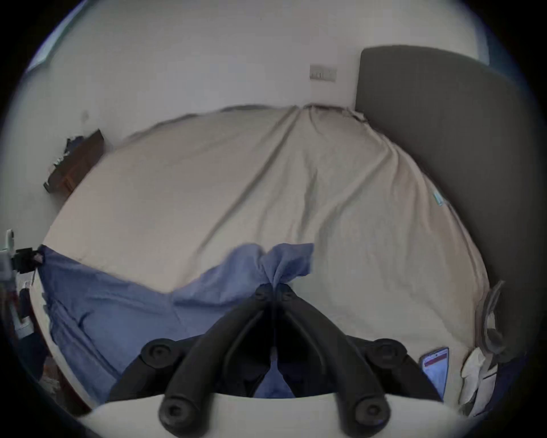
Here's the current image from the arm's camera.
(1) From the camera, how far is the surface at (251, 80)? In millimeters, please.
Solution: Roughly 781 millimeters
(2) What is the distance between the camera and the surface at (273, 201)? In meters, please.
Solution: Roughly 0.322 meters
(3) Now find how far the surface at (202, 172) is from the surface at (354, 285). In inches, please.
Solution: Roughly 17.2 inches
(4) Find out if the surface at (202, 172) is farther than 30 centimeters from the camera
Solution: Yes
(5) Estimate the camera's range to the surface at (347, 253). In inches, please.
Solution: Roughly 9.7 inches
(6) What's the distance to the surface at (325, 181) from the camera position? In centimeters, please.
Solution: Roughly 36.1 centimeters
